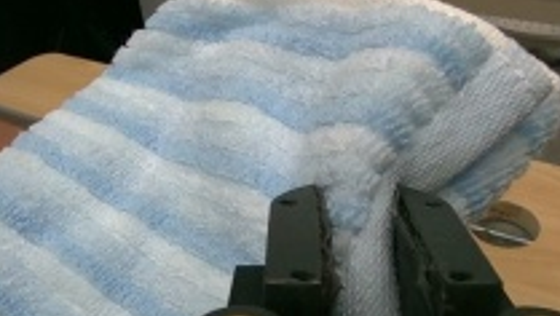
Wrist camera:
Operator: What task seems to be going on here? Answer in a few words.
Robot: Gripping and lifting fabric
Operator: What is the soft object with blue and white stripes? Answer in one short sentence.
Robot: It is a towel.
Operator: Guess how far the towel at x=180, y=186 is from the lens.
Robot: roughly 14.5 centimetres
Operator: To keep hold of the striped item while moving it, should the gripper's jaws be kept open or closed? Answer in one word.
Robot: Closed
